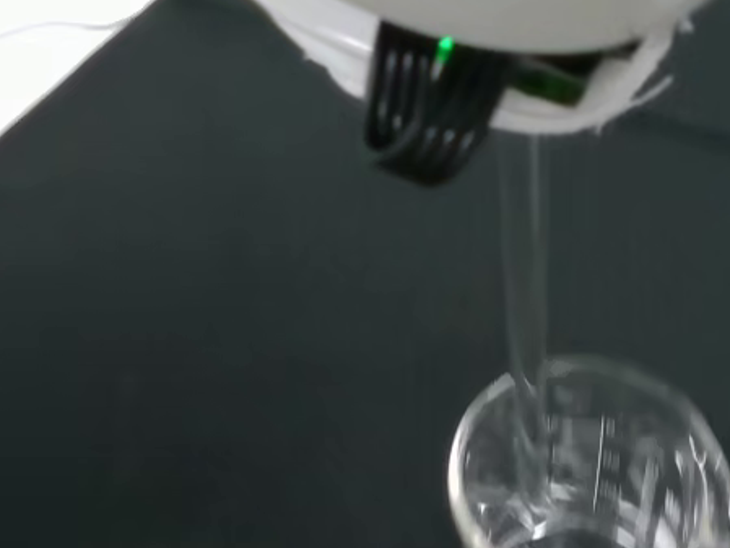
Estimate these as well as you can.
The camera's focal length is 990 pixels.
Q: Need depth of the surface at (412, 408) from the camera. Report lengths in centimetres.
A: 37.5 centimetres
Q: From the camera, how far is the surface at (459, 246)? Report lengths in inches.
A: 16.9 inches
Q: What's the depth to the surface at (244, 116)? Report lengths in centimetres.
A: 50.4 centimetres
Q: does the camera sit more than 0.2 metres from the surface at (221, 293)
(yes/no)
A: yes
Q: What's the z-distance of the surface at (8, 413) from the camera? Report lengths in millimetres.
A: 397 millimetres
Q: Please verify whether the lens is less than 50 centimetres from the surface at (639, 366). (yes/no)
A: yes
